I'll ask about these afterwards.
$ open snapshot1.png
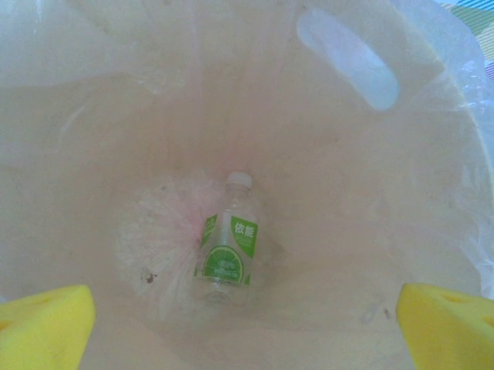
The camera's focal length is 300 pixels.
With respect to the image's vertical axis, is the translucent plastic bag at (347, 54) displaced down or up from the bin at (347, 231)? up
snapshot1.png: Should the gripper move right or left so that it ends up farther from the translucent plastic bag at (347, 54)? left
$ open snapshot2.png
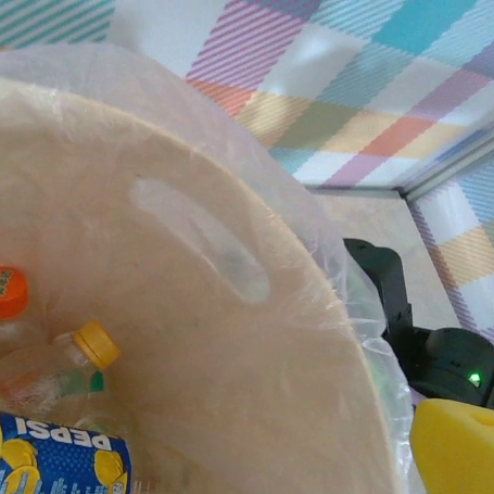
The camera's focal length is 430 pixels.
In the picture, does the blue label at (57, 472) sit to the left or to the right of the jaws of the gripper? left
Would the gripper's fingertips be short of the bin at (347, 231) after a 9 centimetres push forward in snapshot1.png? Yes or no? Yes
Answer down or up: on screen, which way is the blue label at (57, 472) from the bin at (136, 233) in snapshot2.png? down
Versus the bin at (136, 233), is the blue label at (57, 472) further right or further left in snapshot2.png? left
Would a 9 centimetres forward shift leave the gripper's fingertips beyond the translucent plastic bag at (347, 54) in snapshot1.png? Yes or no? No
